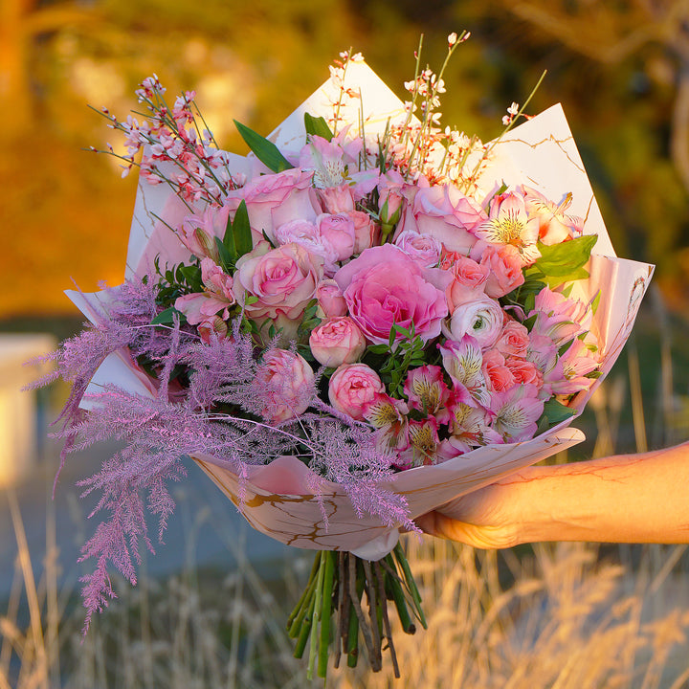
Q1. Depth reading at the flower bouquet seen at (341, 330), in centimetres? Roughly is fine.
A1. 86 cm

Q2. Would the surface at (384, 339) be more than 40 cm from the camera in this shot? Reply YES or NO.
A2. YES

Q3. distance camera the surface at (627, 268)
I need it in centimetres. Roughly is fine.
A3. 97 cm

Q4. What's the distance to the surface at (220, 442) from the camera position, in centimetres? Roughly is fine.
A4. 84 cm

Q5. What's the camera's distance to the surface at (392, 284), in centimetres? Roughly is fine.
A5. 87 cm

Q6. Report the point-to-point distance between the surface at (392, 284) and the flower bouquet seen at (341, 330). I need it in centimetres. Roughly is fine.
A6. 5 cm

